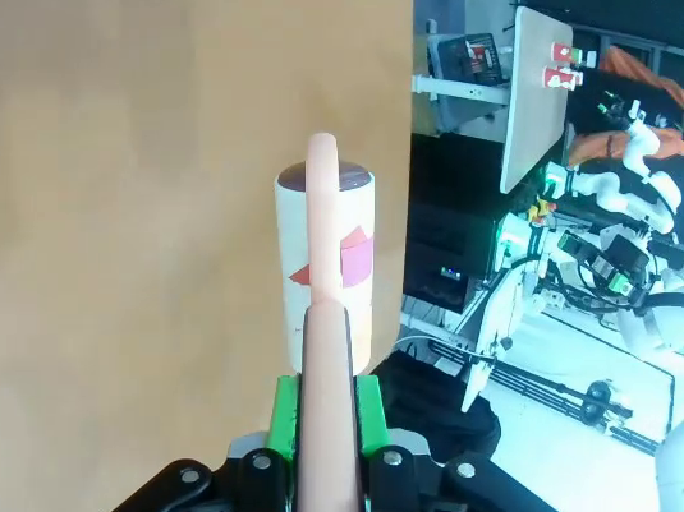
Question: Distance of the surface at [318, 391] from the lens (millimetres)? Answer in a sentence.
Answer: From where the picture was taken, the surface at [318, 391] is about 130 millimetres away.

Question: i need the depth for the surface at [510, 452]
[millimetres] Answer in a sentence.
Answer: The camera is separated from the surface at [510, 452] by 2986 millimetres.

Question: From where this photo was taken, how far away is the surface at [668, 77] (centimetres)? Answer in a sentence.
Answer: In this image, the depth of the surface at [668, 77] is roughly 306 centimetres.

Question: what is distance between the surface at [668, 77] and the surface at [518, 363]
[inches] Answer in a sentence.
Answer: distance from the surface at [668, 77] to the surface at [518, 363] is roughly 112 inches

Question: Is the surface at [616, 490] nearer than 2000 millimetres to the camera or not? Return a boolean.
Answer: False

